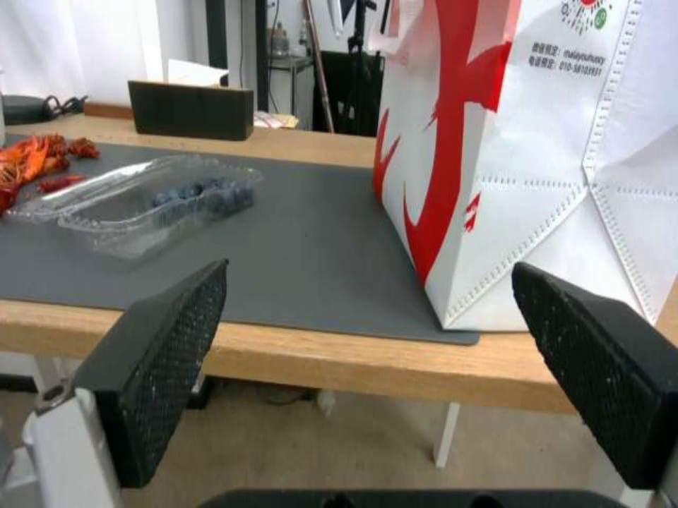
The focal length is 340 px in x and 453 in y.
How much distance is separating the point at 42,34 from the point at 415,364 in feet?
3.36

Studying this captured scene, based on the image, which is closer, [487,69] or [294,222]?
[487,69]

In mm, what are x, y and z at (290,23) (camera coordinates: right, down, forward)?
(-332, -1211, 2339)

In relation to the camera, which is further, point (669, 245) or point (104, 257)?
point (104, 257)

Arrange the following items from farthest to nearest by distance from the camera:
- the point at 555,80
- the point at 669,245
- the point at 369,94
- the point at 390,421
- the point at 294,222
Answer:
1. the point at 369,94
2. the point at 390,421
3. the point at 294,222
4. the point at 669,245
5. the point at 555,80

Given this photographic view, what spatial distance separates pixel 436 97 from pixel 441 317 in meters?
0.14

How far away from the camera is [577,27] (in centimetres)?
20.5

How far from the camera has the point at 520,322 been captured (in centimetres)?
26.7

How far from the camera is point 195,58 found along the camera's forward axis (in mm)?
963

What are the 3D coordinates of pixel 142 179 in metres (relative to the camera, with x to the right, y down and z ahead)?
(-0.242, -0.072, 0.418)

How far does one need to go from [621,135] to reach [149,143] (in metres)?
0.70

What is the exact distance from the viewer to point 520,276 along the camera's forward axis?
114mm

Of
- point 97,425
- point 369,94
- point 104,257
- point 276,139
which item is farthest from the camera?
point 369,94

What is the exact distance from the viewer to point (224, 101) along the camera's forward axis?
685 mm

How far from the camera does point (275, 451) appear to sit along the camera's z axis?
1.08 m

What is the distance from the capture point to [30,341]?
0.25 metres

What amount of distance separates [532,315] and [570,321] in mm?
18

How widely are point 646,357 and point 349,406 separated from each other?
1226 mm

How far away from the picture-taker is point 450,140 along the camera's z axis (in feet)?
0.86

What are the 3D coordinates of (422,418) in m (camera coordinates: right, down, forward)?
(0.302, 0.435, 1.226)

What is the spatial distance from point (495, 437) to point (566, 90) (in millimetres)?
1203

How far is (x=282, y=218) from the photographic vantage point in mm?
420

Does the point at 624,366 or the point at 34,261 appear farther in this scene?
the point at 34,261
